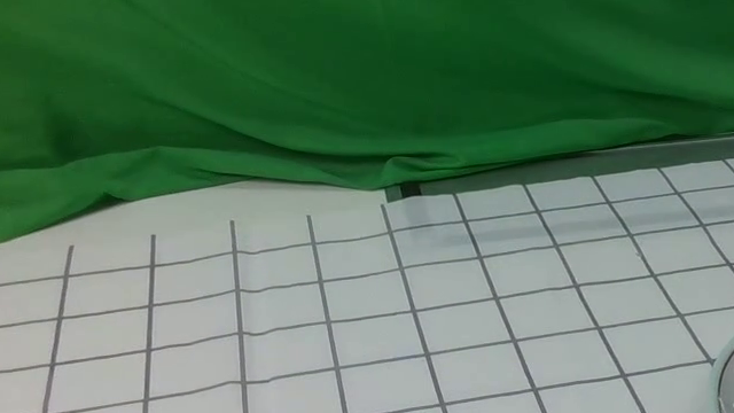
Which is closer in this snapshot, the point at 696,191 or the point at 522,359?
the point at 522,359

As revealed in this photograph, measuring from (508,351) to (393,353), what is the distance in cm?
6.0

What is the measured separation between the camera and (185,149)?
2.280 ft

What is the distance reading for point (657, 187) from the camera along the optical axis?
66.5 centimetres

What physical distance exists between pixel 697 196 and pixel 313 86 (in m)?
0.260

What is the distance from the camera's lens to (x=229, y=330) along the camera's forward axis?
56.5cm

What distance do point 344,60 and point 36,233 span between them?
0.216m

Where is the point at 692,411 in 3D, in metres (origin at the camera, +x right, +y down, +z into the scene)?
(0.157, 0.100, 0.487)

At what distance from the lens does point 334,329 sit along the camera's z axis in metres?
0.560

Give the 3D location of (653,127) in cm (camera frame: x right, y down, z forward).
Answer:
(19.9, -5.5, 70.6)

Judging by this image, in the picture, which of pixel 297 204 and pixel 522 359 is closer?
pixel 522 359

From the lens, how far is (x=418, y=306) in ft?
1.879

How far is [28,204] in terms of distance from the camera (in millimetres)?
663

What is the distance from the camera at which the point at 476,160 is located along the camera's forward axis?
684 millimetres

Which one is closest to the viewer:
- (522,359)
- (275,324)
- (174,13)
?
(522,359)

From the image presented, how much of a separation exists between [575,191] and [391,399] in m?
0.225

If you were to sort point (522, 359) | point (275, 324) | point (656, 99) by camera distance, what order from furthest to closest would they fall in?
point (656, 99) → point (275, 324) → point (522, 359)

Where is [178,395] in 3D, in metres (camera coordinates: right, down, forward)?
(-0.092, 0.093, 0.525)

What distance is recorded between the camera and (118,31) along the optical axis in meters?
0.661

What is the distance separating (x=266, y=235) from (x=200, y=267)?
0.047 meters

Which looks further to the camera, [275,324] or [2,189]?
[2,189]

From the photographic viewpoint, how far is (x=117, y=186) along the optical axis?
679mm

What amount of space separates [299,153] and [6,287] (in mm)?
197
